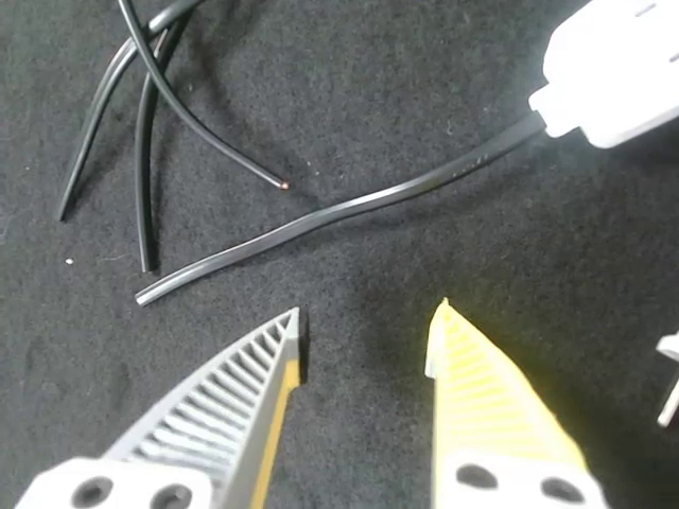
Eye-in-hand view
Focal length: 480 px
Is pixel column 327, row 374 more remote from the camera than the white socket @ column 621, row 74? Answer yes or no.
Yes
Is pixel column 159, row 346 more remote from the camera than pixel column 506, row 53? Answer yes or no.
Yes
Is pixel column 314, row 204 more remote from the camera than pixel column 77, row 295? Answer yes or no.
No
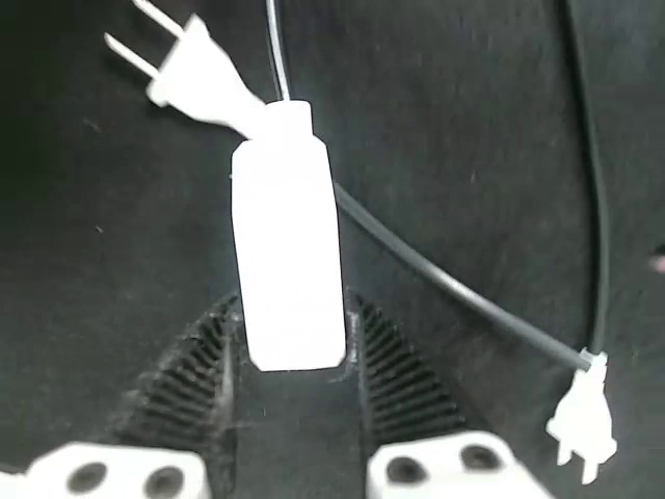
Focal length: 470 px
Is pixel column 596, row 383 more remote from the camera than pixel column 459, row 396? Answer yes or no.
Yes
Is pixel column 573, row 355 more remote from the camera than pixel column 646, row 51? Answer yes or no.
Yes
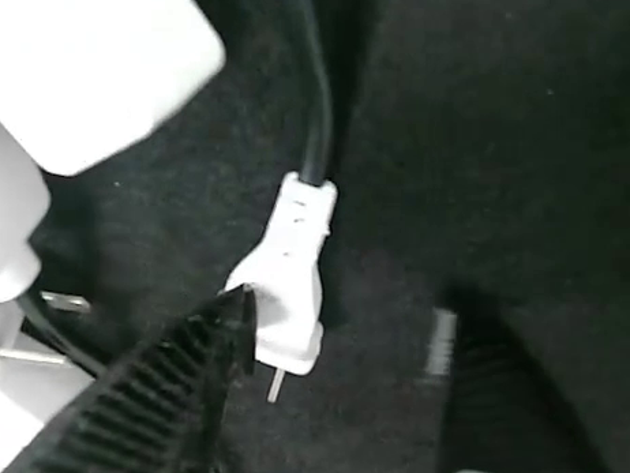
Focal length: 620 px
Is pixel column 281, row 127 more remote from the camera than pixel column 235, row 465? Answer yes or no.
No
